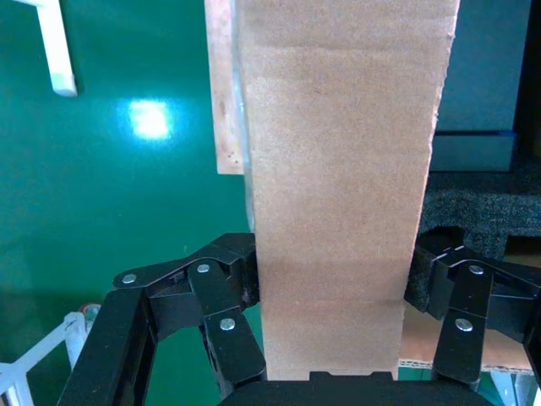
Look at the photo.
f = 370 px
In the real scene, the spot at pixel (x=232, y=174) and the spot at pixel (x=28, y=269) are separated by 0.9 metres, point to point.
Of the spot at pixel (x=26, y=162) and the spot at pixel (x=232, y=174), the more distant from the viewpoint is the spot at pixel (x=26, y=162).
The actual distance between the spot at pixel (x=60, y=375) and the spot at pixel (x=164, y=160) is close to 1.0 metres.
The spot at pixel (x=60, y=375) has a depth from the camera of 1.5 metres.
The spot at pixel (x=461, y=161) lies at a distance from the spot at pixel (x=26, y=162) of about 1.3 metres.
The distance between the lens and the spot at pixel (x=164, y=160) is 1.1 metres.
